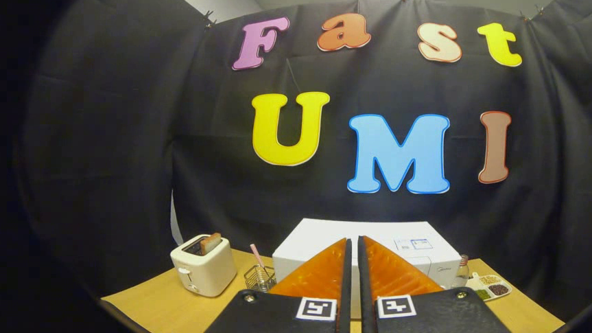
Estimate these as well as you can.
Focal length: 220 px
(1) How far is the small dish @ (491, 287) from where the picture was taken? A rough figure will do. Don't use digits.
Solution: Thirty-nine centimetres
(2) distance camera the surface at (239, 106)
A rough figure will do. Don't use digits.
Solution: Eighty-nine centimetres
(3) I'd like the distance from the camera to the microwave @ (407, 242). A rough figure will do. Don't use digits.
Solution: Forty-seven centimetres
(4) Tell me how far into the scene the surface at (368, 16) sits, measured from the camera. A rough figure will do. Don't use digits.
Solution: Seventy-three centimetres
